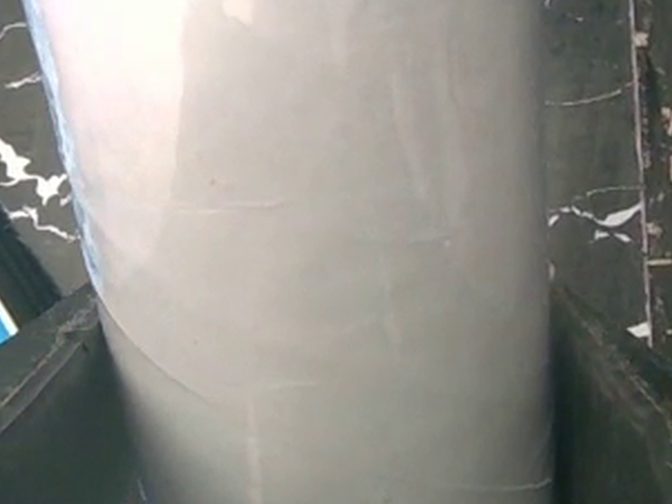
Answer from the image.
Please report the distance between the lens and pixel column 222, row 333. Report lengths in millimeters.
About 98 mm.
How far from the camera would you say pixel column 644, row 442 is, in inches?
About 4 in.
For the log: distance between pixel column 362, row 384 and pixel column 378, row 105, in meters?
About 0.03 m.
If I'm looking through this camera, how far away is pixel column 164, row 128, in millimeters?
About 91 mm.
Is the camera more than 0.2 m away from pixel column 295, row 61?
No.
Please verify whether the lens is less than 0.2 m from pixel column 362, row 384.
Yes.
